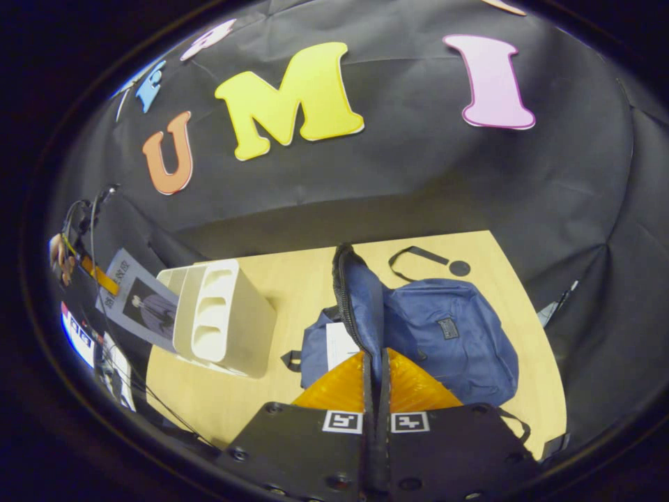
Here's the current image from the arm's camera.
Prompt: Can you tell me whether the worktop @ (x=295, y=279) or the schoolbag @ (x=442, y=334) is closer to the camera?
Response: The schoolbag.

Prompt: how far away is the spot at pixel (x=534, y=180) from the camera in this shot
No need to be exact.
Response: 17 inches.

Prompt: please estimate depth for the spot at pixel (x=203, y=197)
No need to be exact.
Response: 27 inches.

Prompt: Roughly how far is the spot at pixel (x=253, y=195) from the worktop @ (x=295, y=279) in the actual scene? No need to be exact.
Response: 13 inches.

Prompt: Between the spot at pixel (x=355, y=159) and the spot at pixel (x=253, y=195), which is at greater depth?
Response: The spot at pixel (x=253, y=195).

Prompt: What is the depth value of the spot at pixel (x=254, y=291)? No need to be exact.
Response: 20 inches.

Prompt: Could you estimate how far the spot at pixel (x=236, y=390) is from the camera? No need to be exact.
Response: 17 inches.

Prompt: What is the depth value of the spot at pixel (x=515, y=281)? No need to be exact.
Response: 18 inches.

